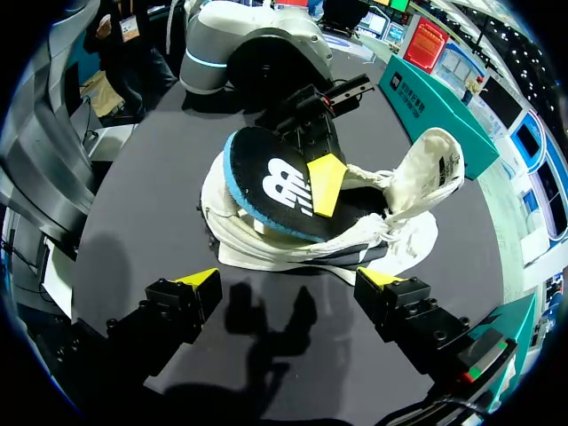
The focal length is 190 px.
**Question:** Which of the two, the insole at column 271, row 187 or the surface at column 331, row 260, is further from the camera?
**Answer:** the surface at column 331, row 260

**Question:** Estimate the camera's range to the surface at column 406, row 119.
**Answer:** 0.38 m

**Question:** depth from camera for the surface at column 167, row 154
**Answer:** 0.25 m

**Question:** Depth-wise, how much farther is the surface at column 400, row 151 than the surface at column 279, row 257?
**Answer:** 0.19 m

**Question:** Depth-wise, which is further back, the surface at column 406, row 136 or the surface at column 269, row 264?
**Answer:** the surface at column 406, row 136

